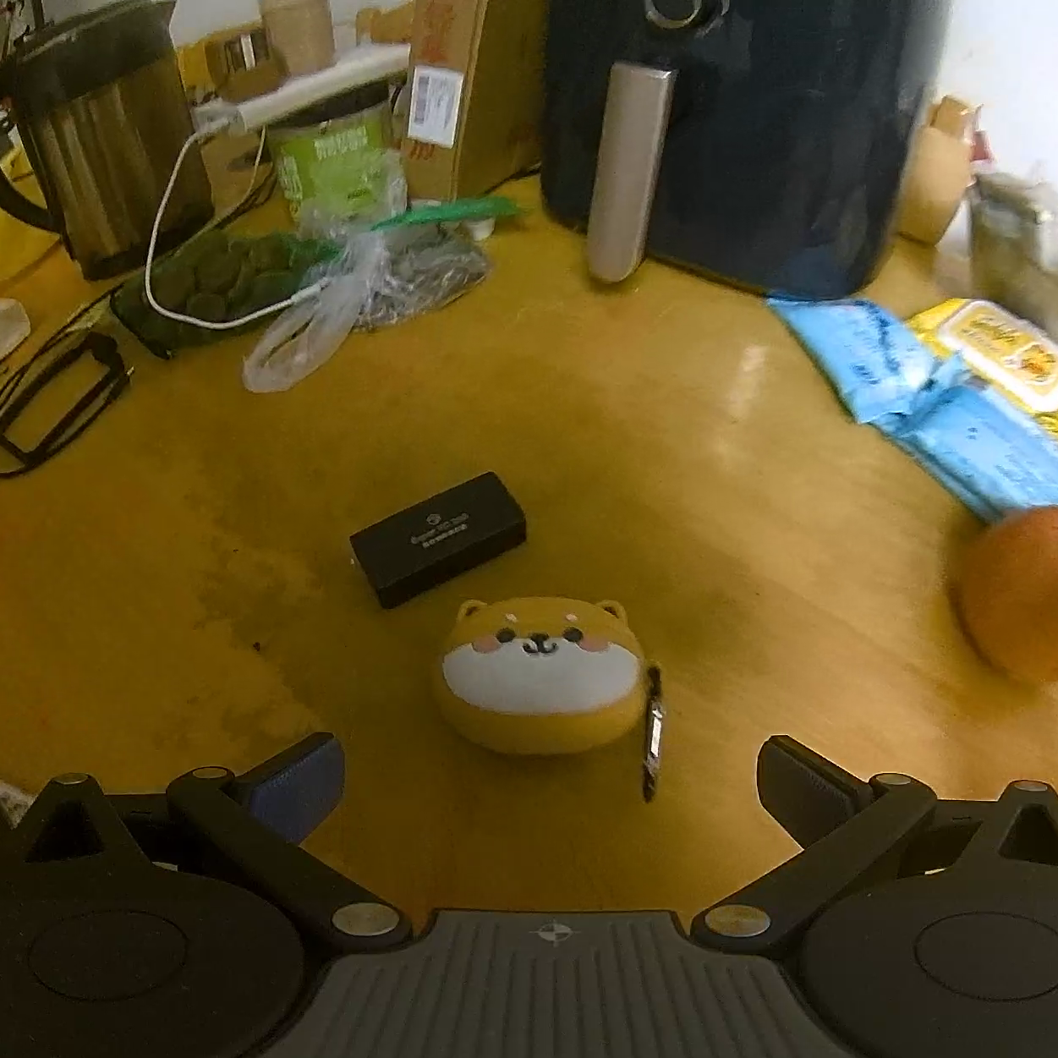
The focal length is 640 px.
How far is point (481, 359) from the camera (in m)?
0.334
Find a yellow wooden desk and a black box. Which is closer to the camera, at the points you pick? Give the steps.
Yellow wooden desk: pixel (731, 474), depth ≈ 29.2 cm
Black box: pixel (437, 538), depth ≈ 25.1 cm
Compare the depths: 25.1 < 29.2
Closer: black box
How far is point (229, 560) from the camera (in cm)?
26.4
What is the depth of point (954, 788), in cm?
21.0
